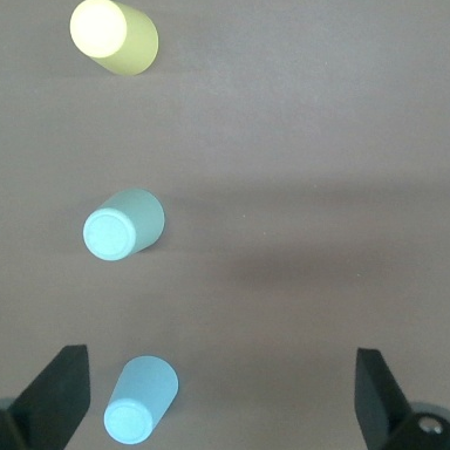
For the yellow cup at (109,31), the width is 2.5 inches.
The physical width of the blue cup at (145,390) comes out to 2.5 inches.
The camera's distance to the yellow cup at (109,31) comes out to 17.0 inches.
